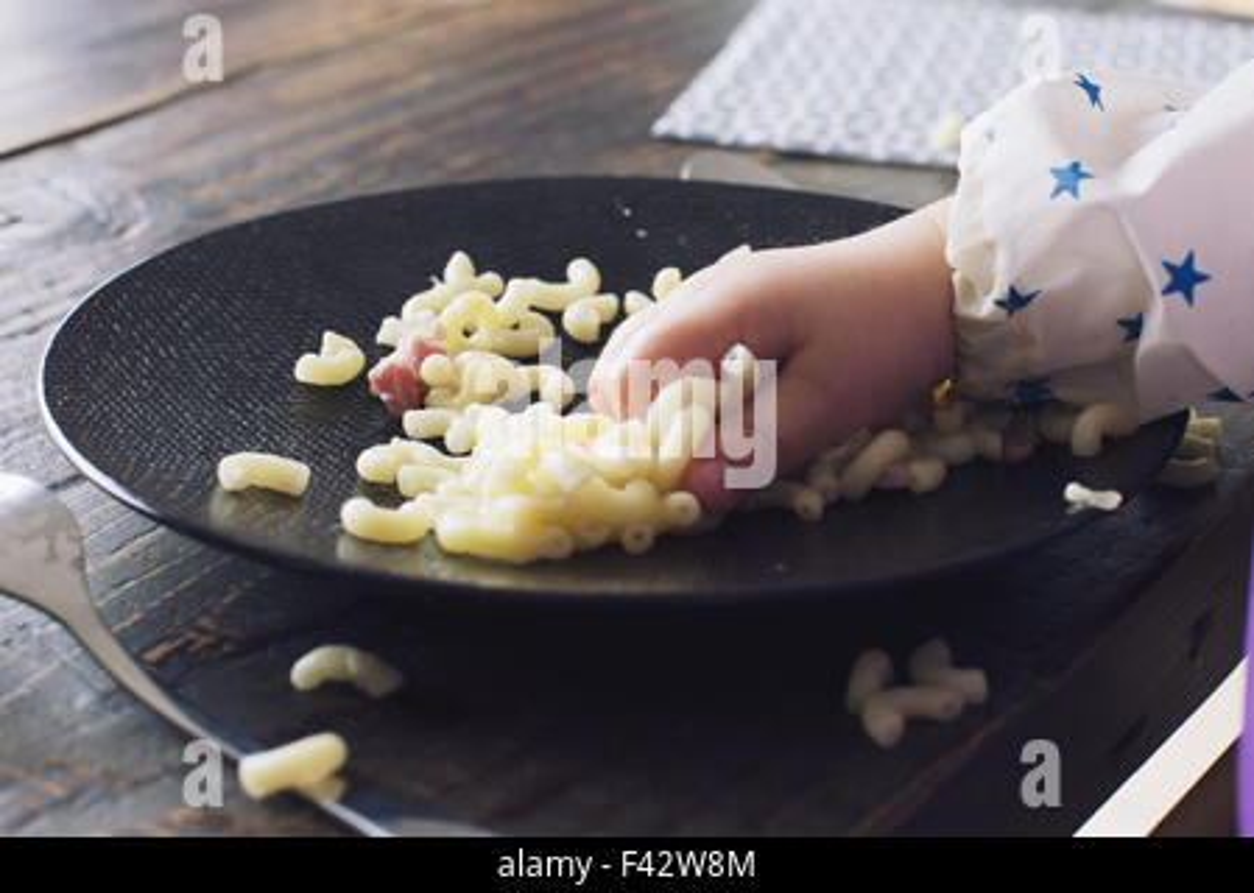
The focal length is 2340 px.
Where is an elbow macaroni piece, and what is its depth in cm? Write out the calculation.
Pixel: (344, 671)
Edge pixels: (291, 665), (403, 679)
Size in the image = sqrt((403 - 291)^2 + (679 - 665)^2) = 113 px
Physical size: about 2.4 cm
Depth = focal length * physical size / size in the image = 2340 * 2.4 / 113 = 49.7 cm
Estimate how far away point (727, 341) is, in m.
0.541
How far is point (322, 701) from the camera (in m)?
0.492
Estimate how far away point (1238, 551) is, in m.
0.575
